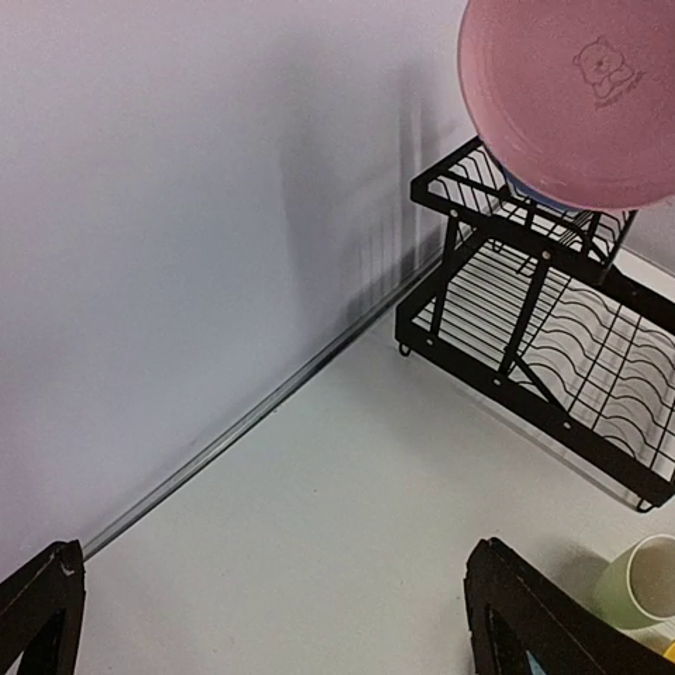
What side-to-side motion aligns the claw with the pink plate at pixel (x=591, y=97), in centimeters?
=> right: 20.9
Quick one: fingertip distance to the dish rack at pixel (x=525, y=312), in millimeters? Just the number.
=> 405
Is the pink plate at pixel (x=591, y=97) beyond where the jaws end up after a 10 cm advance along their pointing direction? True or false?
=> True.
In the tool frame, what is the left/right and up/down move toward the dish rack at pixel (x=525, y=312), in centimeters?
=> right: 23.6 / down: 7.4
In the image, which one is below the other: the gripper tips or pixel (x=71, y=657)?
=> Pixel (x=71, y=657).
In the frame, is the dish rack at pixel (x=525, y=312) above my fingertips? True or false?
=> True.
